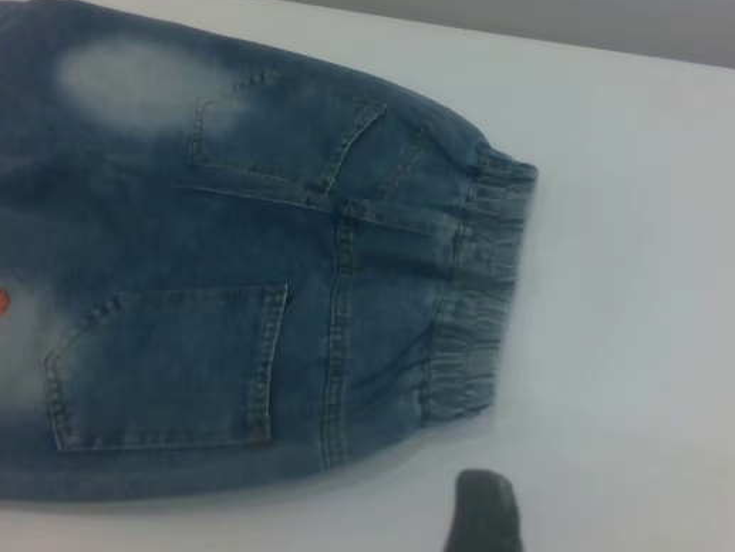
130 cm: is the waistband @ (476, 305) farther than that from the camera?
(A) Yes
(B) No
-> (B)
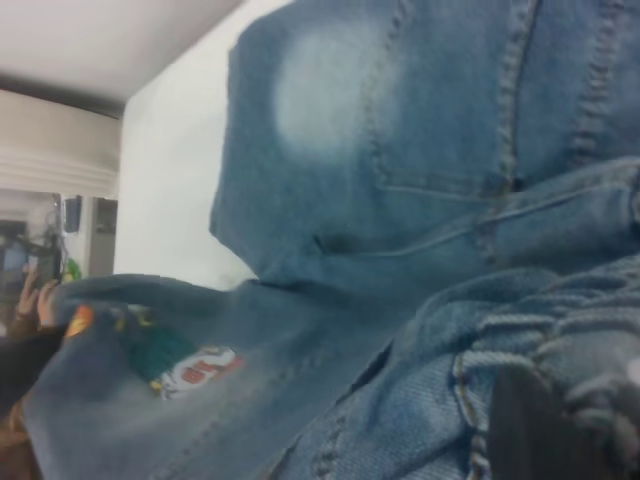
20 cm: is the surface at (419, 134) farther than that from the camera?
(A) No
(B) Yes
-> (B)
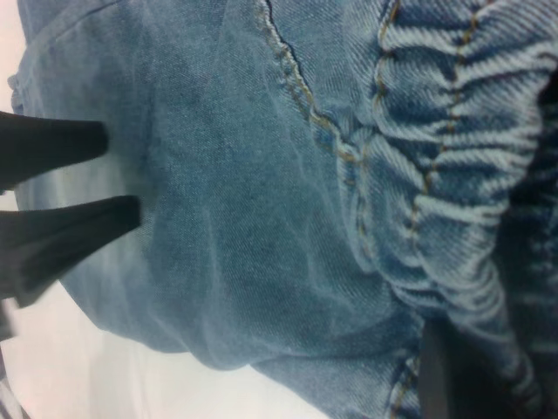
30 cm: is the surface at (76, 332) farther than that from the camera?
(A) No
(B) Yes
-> (B)
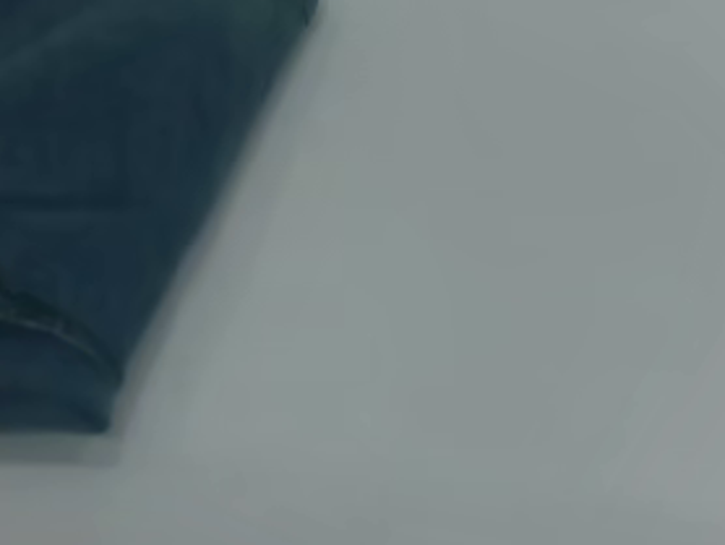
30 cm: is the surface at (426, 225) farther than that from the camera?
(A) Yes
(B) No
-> (A)
